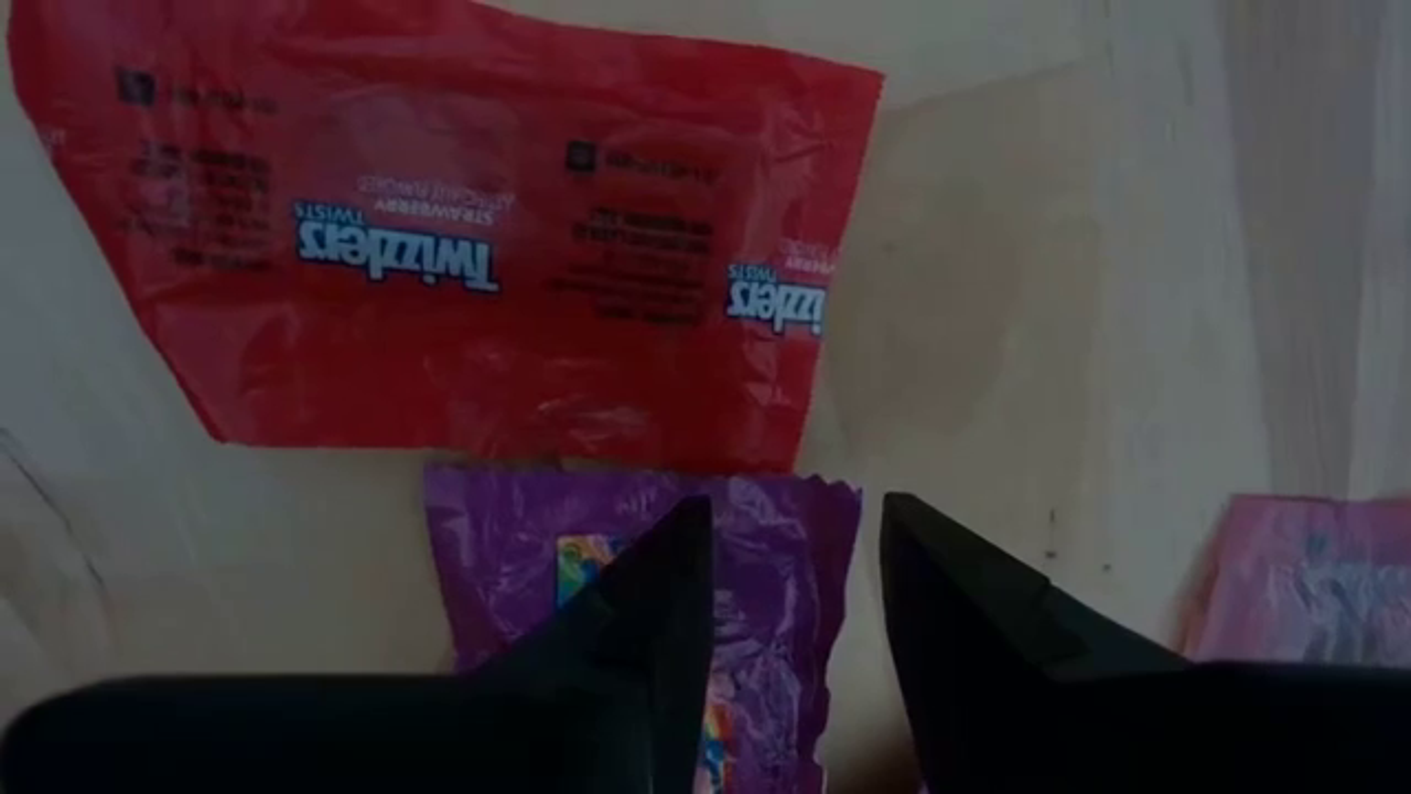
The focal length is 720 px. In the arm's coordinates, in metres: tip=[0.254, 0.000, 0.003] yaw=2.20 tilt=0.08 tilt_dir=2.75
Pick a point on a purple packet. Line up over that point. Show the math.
Purple packet: at (759, 541)
Going straight down, the gripper lands at: (777, 506)
Offset right in the picture ≈ -0.003 m
Offset up in the picture ≈ -0.005 m
Picture right, in the arm's axes = (cos(yaw), sin(yaw)) = (cos(2.20), sin(2.20)) = (-0.589, 0.808)
Picture up, in the arm's axes = (-sin(yaw), cos(yaw)) = (-0.808, -0.589)
Move = offset right × picture right + offset up × picture up = -0.003 × (-0.589, 0.808) + (-0.005) × (-0.808, -0.589) = (0.006, 0.001) m
Target = tip + move = (0.254, 0.000) + (0.006, 0.001) = (0.260, 0.001) m
Length of the move = √(0.006² + 0.001²) = 0.006 m
Lined up before moving (within 0.02 m)? 0.006 < 0.02, so yes
